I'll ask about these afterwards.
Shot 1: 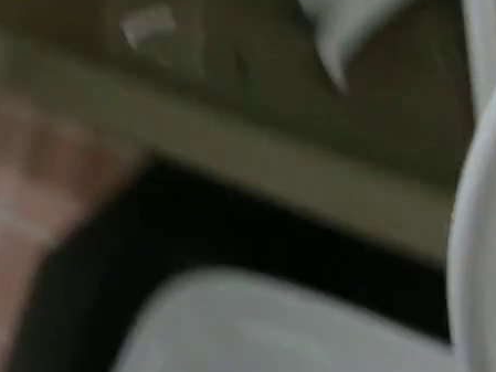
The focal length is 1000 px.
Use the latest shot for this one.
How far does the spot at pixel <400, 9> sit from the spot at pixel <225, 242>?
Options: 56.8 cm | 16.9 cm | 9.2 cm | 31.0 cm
9.2 cm
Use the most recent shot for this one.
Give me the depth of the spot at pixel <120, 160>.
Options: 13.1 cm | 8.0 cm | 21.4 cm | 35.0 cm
35.0 cm
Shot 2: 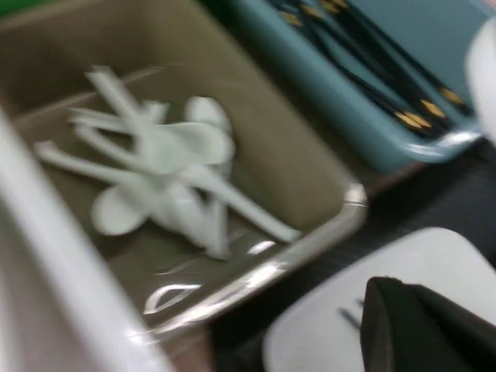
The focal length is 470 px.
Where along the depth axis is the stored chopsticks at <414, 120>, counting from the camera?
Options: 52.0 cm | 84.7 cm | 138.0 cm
52.0 cm
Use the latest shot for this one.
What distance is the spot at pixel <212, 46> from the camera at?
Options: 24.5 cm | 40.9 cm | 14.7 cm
40.9 cm
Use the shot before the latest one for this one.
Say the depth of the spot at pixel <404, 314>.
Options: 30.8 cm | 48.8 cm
30.8 cm
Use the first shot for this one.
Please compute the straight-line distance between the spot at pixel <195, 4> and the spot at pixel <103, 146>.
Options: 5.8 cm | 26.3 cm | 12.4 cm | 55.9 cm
5.8 cm
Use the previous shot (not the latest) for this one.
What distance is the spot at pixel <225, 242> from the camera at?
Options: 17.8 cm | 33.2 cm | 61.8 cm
33.2 cm
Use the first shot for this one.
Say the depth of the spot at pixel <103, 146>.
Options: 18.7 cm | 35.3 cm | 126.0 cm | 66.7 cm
35.3 cm
